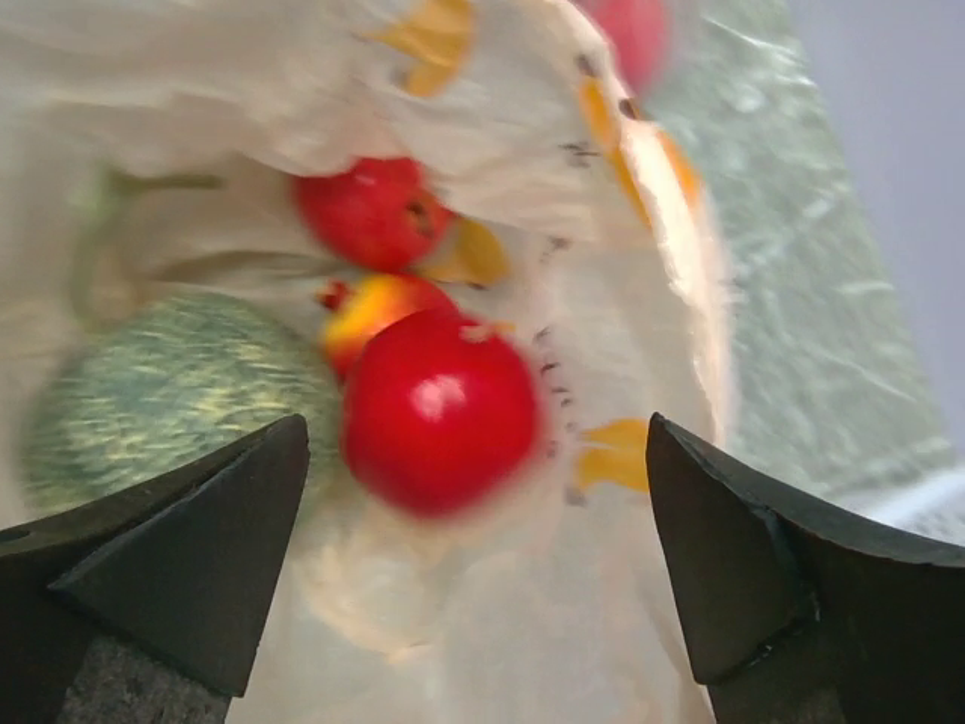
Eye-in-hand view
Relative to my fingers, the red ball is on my left.
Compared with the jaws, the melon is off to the left.
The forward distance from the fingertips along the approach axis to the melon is 3.5 cm.
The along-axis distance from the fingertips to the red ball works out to 5.5 cm.
